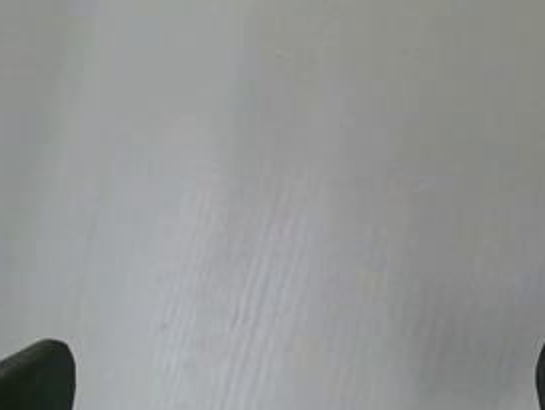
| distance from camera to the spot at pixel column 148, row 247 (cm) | 30.8 |
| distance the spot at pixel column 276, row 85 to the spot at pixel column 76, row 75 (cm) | 9.3 |
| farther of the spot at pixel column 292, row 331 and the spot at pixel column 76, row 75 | spot at pixel column 76, row 75 |
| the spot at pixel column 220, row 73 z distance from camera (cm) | 30.0 |
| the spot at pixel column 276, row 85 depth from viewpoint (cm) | 28.8 |
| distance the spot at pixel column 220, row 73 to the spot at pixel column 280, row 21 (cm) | 3.0 |
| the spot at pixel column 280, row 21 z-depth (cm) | 29.0 |
